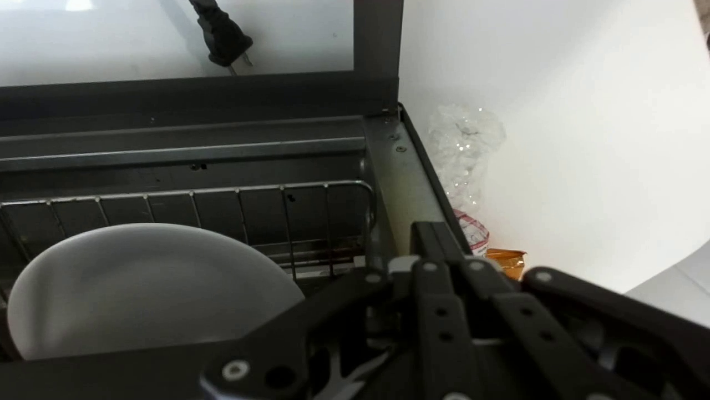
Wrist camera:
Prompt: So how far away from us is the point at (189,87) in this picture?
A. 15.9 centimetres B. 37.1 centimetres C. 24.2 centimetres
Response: C. 24.2 centimetres

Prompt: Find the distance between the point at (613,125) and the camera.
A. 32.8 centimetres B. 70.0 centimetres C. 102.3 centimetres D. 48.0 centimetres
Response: A. 32.8 centimetres

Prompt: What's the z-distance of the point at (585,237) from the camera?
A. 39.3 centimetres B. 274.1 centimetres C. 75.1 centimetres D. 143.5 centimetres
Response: A. 39.3 centimetres

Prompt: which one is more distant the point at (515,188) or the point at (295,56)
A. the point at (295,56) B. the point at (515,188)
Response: B. the point at (515,188)

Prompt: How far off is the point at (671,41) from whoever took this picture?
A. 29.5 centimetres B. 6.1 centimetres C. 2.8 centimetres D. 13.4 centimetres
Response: A. 29.5 centimetres

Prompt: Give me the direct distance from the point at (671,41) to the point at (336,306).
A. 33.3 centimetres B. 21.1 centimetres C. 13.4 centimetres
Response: A. 33.3 centimetres

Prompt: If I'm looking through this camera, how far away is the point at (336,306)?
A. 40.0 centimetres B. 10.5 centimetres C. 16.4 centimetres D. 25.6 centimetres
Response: B. 10.5 centimetres

